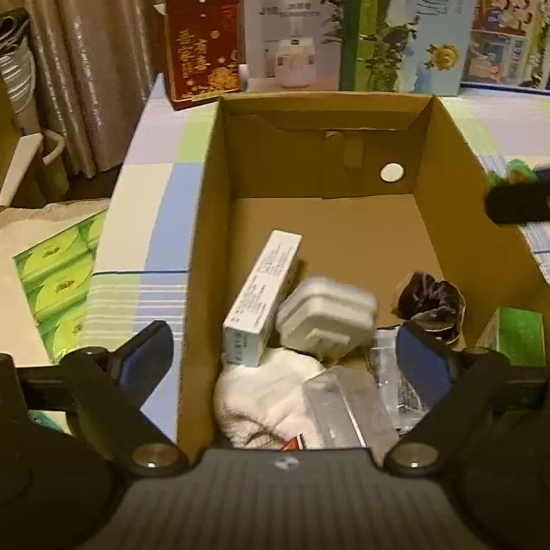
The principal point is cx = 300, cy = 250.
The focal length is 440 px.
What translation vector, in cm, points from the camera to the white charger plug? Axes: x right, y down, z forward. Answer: (2.9, 6.9, 29.9)
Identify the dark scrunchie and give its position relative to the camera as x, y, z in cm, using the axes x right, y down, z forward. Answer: (12.1, 6.8, 35.2)
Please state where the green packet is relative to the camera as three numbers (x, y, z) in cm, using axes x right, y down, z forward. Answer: (13.5, 6.8, 22.6)
